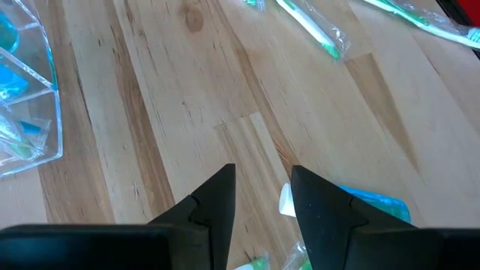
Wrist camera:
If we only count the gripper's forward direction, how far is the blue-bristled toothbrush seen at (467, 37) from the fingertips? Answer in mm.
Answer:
Around 162 mm
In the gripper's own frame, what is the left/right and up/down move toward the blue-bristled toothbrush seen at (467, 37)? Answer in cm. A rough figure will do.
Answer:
Right: 21 cm; up: 7 cm
